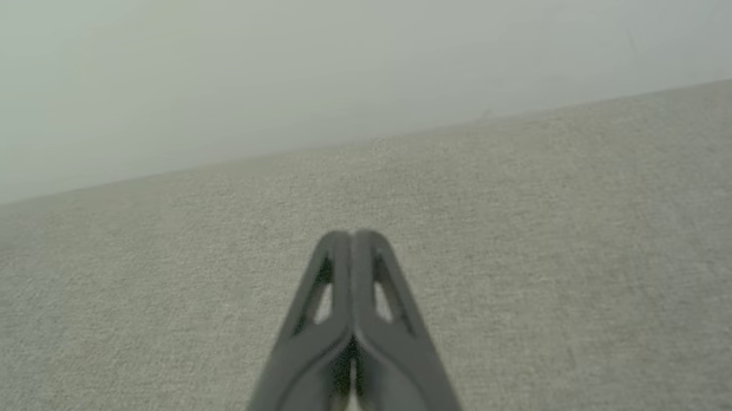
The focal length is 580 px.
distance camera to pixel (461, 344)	24.3 centimeters
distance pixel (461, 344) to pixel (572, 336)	4.4 centimeters
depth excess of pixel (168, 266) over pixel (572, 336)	10.5 centimeters
